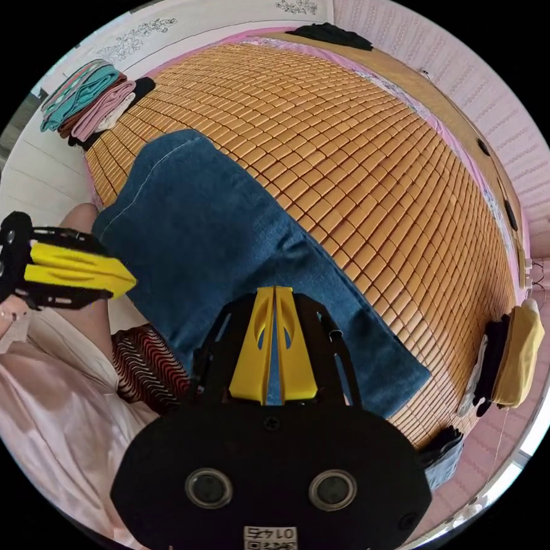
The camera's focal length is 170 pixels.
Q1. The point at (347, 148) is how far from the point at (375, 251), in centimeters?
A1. 21.2

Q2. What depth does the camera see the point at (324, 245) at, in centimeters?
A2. 25.0

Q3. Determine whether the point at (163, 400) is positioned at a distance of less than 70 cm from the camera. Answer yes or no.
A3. yes

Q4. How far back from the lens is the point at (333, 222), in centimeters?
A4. 25.4

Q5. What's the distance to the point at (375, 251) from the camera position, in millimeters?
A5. 249

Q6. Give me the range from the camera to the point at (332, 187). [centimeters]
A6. 26.4

